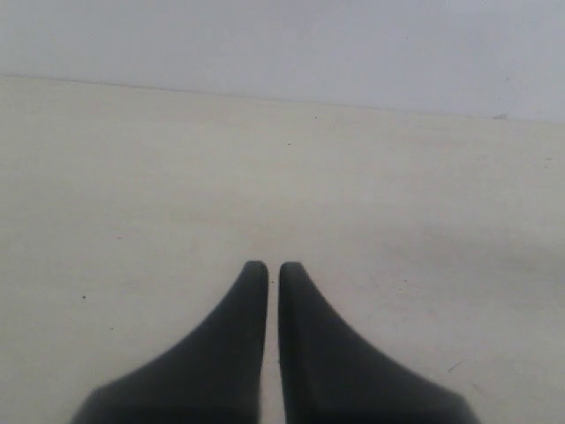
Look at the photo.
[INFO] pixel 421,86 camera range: 654 millimeters
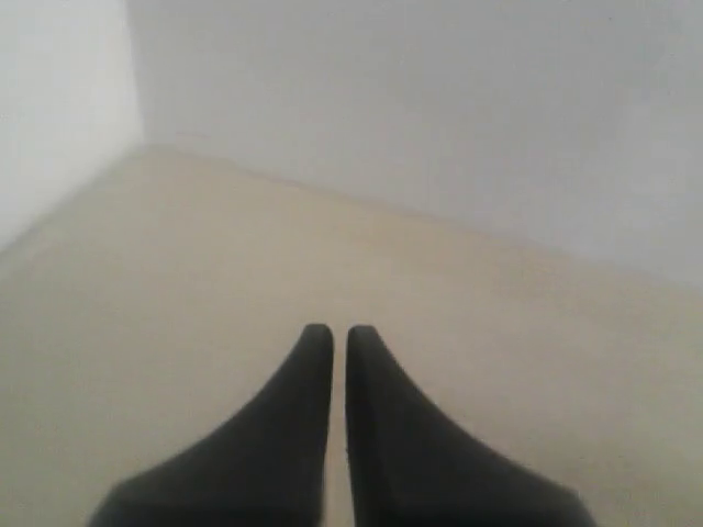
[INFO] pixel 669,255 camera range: 591 millimeters
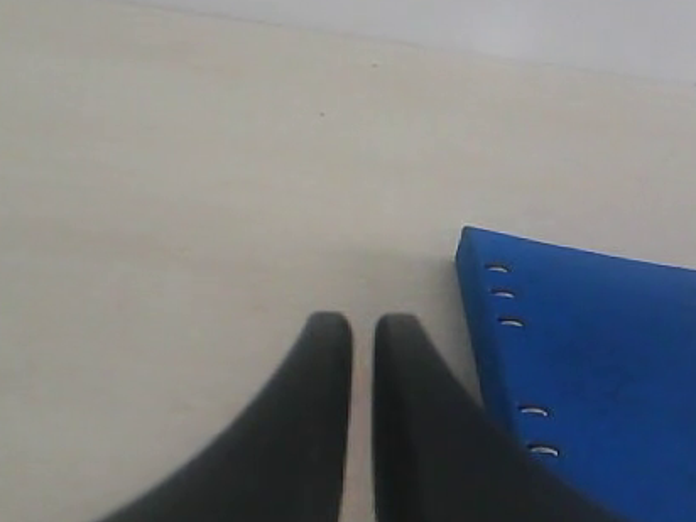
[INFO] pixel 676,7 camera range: 654 millimeters
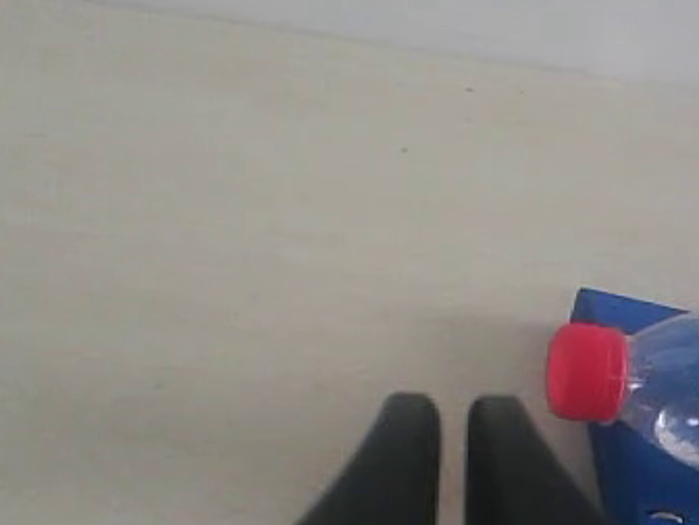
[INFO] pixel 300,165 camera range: 546 millimeters
